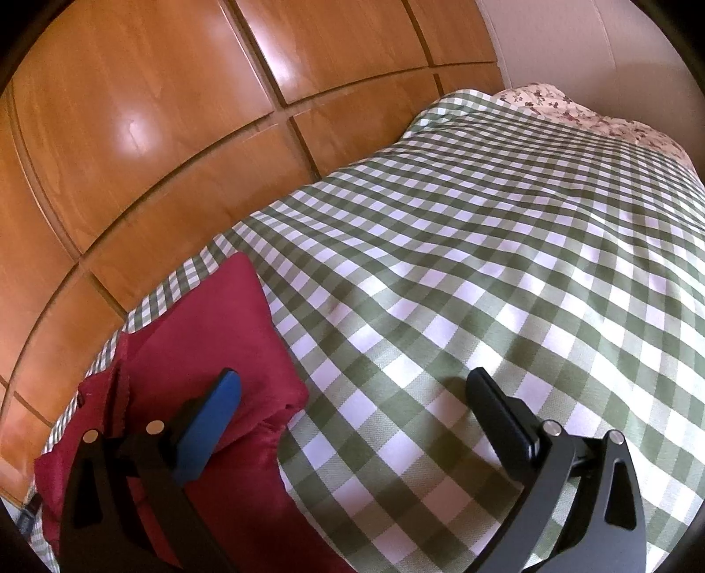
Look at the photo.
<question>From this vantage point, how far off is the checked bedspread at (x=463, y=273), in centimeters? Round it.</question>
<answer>About 16 cm.</answer>
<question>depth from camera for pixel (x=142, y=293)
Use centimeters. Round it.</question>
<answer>About 34 cm from the camera.</answer>
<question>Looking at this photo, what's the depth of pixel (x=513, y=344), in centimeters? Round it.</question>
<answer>Depth: 11 cm.</answer>
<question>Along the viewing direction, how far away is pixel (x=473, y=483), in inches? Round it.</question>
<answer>Roughly 3 in from the viewpoint.</answer>
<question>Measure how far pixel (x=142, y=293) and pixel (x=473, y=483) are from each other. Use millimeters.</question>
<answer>They're about 471 mm apart.</answer>
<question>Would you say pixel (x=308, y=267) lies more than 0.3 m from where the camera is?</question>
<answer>no</answer>
